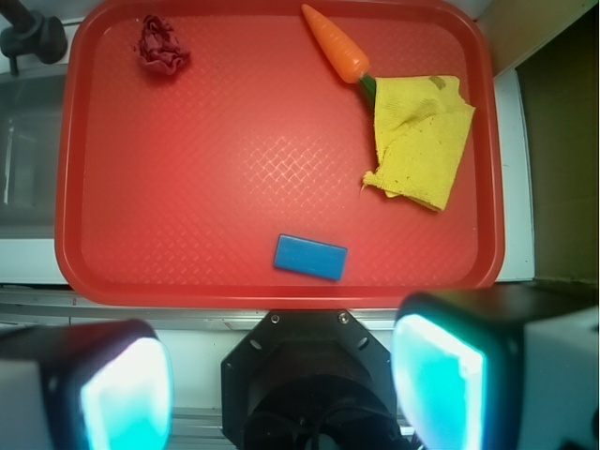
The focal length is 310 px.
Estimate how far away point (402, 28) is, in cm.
30.5
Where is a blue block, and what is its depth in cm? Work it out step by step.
Position in the image: (310, 257)
Edges: (277, 250), (344, 265)
Apparent size = √((344 − 277)² + (265 − 250)²) = 69 px
Physical size ≈ 6.2 cm
Distance = focal length × physical size ÷ apparent size = 310 × 6.2 ÷ 69 = 27.9 cm
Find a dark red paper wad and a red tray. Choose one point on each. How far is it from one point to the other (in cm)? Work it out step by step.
Dark red paper wad: at (161, 44), depth ≈ 26.5 cm
Red tray: at (187, 187), depth ≈ 28.6 cm
Offset in the image plane ≈ 12.8 cm
Depth offset = 28.6 − 26.5 = 2.1 cm
Straight-line distance = √(offset in the image plane² + depth offset²) = √(12.8² + 2.1²) = 13.0 cm
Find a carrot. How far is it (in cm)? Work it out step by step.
Position in the image: (335, 42)
Edges: (322, 50), (343, 32)
Apparent size = √((343 − 322)² + (50 − 32)²) = 28 px
Physical size ≈ 2.5 cm
Distance = focal length × physical size ÷ apparent size = 310 × 2.5 ÷ 28 = 27.7 cm
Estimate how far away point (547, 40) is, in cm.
22.9
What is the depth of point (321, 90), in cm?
29.6
